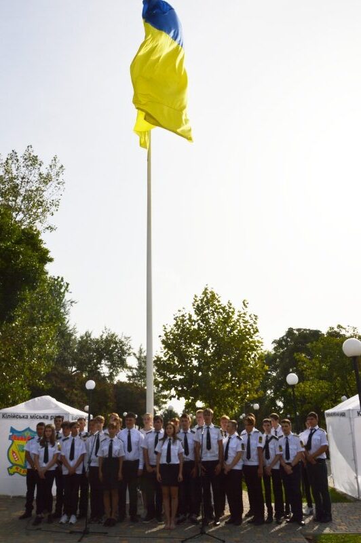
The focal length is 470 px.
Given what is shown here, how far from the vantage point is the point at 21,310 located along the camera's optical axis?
72.2 ft

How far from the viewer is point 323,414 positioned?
4584 centimetres

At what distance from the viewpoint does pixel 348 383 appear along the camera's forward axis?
38.8 m

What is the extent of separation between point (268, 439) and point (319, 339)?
34228 millimetres

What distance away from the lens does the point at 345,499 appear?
1329 cm

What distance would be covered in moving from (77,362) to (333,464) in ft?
141

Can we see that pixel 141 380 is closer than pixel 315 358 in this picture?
No

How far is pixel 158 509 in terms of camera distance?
997 centimetres

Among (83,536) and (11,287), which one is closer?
(83,536)

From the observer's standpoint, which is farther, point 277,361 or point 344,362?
point 277,361

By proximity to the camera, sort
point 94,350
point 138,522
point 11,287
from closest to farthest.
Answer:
point 138,522
point 11,287
point 94,350

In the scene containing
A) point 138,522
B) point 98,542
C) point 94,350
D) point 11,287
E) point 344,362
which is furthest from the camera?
point 94,350

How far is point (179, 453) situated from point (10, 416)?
7.36 meters

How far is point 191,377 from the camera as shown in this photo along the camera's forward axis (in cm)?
2347

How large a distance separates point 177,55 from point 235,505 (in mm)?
12293

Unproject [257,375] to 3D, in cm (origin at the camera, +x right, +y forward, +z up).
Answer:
(402, 2455, -540)

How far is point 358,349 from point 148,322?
18.3ft

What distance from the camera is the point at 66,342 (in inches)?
2147

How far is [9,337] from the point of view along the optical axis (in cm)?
2231

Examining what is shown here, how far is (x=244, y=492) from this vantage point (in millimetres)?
16266

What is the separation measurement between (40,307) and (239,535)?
31.8 meters

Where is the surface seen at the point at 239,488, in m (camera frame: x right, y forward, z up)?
(1.21, 9.66, -4.46)

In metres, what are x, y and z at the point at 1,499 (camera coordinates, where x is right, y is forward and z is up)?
(-5.07, 13.33, -6.47)
